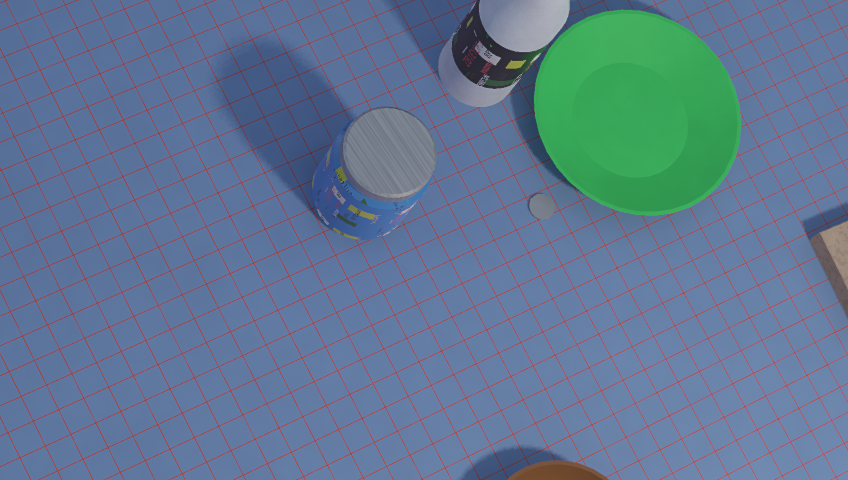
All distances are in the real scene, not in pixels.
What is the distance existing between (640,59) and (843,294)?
0.775ft

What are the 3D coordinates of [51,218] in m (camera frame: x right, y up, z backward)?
(-0.263, 0.015, -1.721)

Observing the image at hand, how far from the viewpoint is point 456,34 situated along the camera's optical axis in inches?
70.21

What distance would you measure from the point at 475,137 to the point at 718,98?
19.4cm

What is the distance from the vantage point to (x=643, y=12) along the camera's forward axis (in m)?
1.860

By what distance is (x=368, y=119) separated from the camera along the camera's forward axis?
169.4 centimetres

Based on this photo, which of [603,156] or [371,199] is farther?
[603,156]

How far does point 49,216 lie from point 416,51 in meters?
0.307

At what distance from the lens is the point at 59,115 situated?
68.69 inches

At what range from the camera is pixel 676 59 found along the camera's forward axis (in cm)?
186.8

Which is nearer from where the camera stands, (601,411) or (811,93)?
(601,411)

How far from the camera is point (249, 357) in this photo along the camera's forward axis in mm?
1728

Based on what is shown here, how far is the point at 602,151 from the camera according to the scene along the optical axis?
1.838 metres

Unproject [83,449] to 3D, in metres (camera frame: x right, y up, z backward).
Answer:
(-0.235, -0.144, -1.679)

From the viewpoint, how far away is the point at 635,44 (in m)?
1.864

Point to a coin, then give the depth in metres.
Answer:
(541, 206), 1.815 metres

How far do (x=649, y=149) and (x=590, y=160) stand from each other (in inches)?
1.95

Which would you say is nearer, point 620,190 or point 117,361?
point 117,361
